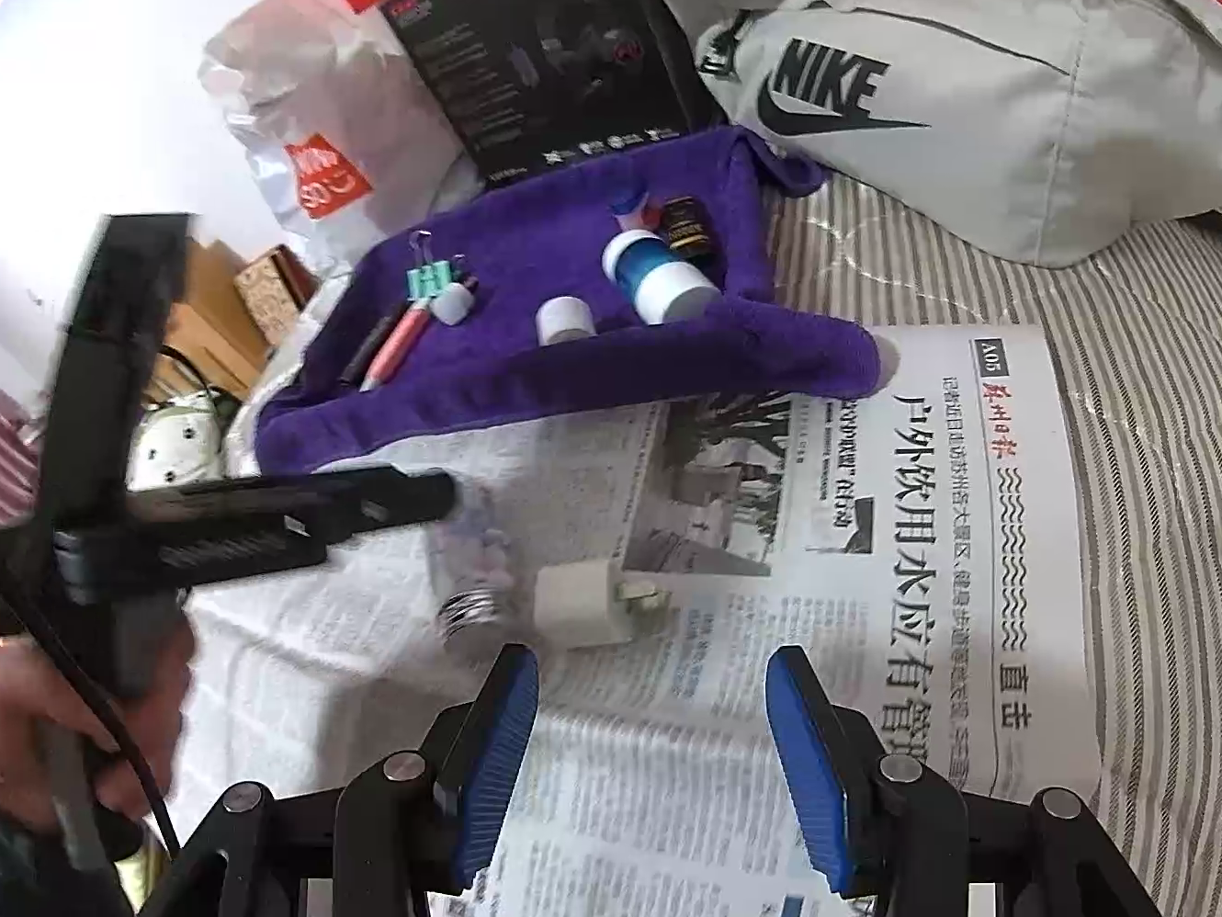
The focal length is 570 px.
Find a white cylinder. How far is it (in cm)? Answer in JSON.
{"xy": [566, 319], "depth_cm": 26.5}
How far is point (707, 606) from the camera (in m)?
0.20
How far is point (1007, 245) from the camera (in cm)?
22.9
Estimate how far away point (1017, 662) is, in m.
0.15
